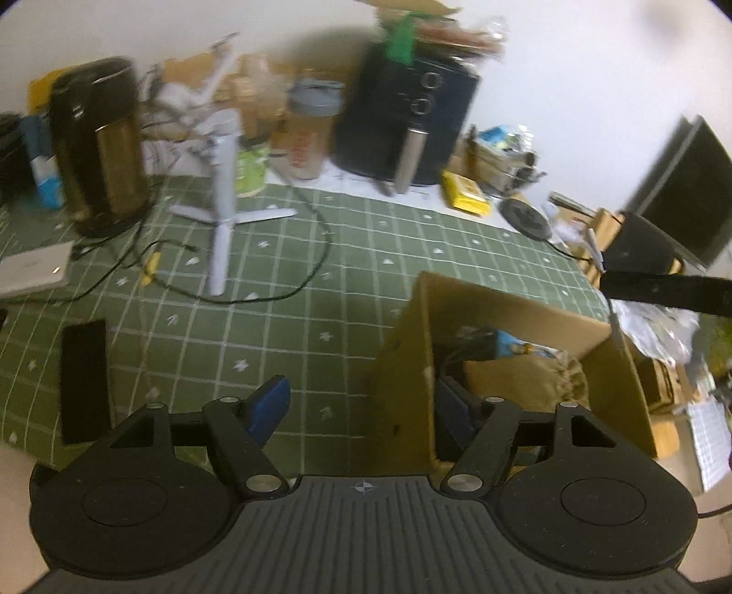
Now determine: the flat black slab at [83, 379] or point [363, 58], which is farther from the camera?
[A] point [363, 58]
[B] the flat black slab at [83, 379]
[A]

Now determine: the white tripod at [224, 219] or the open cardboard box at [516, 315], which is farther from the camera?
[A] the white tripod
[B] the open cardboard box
[A]

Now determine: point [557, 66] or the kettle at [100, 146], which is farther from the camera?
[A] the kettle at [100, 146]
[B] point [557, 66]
[B]

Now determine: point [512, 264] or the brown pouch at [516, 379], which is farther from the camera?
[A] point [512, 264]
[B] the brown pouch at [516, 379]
[A]

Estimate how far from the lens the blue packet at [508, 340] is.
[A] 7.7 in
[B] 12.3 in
[B]

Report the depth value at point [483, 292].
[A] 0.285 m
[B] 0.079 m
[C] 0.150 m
[A]

